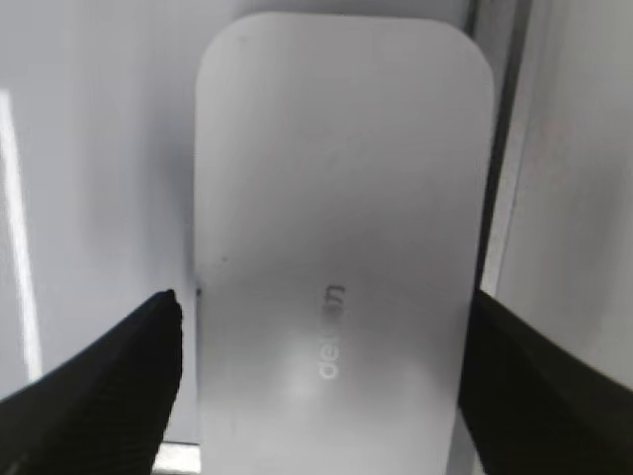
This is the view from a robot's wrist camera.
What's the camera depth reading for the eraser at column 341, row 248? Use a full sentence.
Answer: From where the picture was taken, the eraser at column 341, row 248 is about 11 cm away.
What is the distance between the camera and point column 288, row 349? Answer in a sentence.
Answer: The distance between the camera and point column 288, row 349 comes out to 11 cm.
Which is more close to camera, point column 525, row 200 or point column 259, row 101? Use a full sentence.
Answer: Of point column 525, row 200 and point column 259, row 101, nearest the camera position is point column 259, row 101.
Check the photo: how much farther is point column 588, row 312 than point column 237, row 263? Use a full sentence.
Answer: The difference in camera distance, point column 588, row 312 minus point column 237, row 263, is 5 cm.
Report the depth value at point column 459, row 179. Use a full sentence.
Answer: From the lens, point column 459, row 179 is about 11 cm away.
